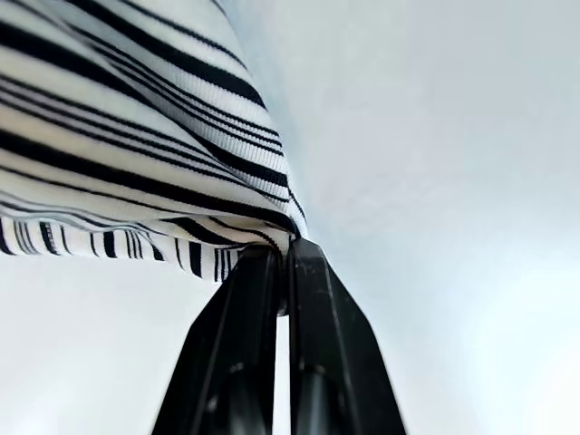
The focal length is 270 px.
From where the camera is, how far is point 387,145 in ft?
0.315

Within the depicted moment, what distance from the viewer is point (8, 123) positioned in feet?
0.264

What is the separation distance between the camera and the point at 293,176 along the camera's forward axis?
0.091m

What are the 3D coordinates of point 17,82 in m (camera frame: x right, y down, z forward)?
(-0.083, -0.046, 0.081)

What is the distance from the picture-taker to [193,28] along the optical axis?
0.235 feet

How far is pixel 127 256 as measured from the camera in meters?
0.093

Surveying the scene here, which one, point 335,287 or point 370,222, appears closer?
point 335,287

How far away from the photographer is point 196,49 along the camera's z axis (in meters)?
0.073

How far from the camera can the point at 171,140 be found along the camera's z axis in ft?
0.255

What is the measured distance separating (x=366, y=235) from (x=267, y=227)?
0.043 m

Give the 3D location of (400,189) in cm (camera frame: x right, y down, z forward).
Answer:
(4.1, -1.7, 10.3)

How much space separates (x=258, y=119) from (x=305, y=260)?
1.84 inches

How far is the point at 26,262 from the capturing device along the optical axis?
10.2 centimetres

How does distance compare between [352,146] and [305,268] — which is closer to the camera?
[305,268]

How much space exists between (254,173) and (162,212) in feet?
0.105

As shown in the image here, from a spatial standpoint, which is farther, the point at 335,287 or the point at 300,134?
the point at 300,134

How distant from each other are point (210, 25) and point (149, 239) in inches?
2.65

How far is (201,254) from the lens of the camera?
3.66 inches

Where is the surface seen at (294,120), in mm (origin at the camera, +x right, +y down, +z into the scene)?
(1, -37, 89)

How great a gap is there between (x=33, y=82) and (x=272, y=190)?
3.04 inches
